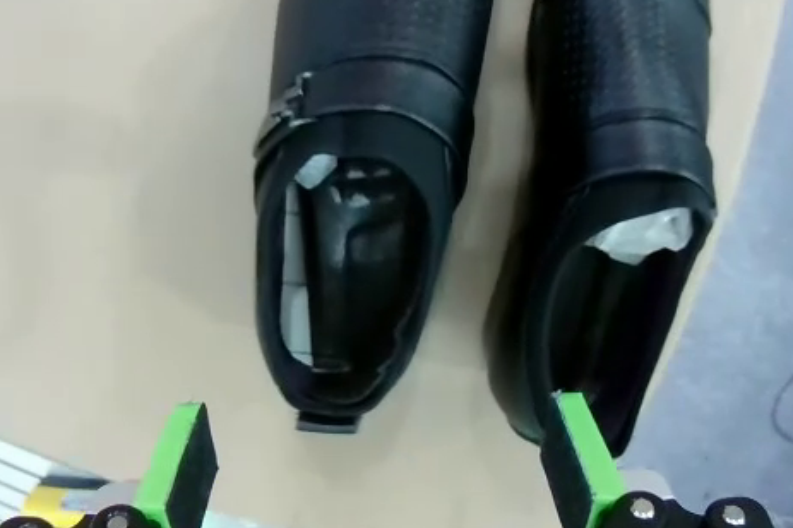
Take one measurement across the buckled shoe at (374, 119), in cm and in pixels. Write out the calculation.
Real size: about 7.3 cm
Endpoints: (269, 104), (471, 134)
Size in pixels = sqrt((471 - 269)^2 + (134 - 104)^2) = 204 px
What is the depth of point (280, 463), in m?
0.342
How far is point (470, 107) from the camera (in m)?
0.219
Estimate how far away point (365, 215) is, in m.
0.266
